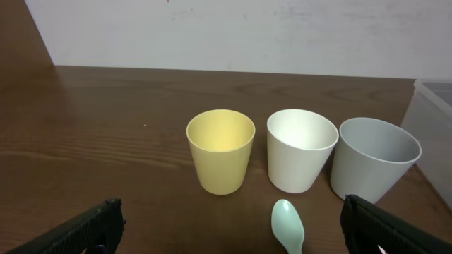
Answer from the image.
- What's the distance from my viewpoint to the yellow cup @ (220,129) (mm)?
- 294mm.
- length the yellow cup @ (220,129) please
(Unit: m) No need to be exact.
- 0.10m.
